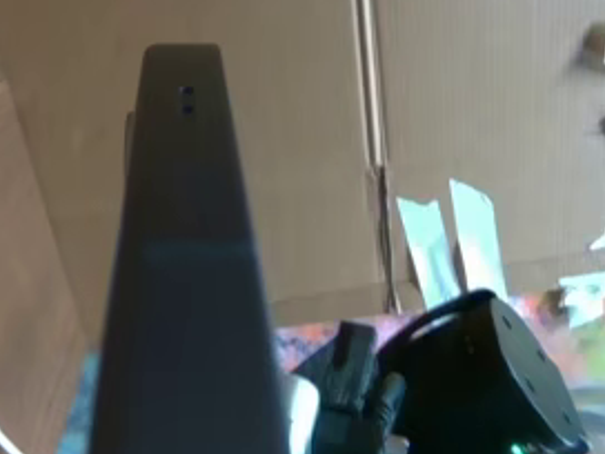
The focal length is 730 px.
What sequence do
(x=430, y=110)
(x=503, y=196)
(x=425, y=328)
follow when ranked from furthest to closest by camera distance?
(x=503, y=196) → (x=430, y=110) → (x=425, y=328)

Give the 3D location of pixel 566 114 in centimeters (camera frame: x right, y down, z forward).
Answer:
(32.0, -13.6, 95.9)

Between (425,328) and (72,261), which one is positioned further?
(72,261)

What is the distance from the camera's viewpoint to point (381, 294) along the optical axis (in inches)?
41.22

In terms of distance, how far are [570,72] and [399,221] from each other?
0.881 ft

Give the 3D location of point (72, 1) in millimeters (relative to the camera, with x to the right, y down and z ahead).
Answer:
(-274, -269, 848)

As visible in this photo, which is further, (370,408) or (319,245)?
(319,245)

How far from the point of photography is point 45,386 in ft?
2.716

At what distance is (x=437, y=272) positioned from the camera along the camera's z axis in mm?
1038

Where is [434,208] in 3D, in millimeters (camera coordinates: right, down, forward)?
(171, -23, 996)

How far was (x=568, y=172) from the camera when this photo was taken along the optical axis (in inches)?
39.07

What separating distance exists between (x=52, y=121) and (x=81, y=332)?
30.9cm

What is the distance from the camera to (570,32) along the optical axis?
3.006 ft

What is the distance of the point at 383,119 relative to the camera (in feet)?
3.078

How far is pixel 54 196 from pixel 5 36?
214 millimetres

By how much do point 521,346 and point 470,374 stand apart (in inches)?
1.12

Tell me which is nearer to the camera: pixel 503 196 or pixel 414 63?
pixel 414 63

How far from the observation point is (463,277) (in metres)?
1.046

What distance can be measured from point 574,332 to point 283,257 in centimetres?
44.4

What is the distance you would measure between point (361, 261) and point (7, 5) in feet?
1.850

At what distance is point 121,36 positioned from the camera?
0.868 m

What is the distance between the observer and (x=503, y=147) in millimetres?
970

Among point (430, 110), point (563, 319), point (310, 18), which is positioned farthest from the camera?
point (563, 319)
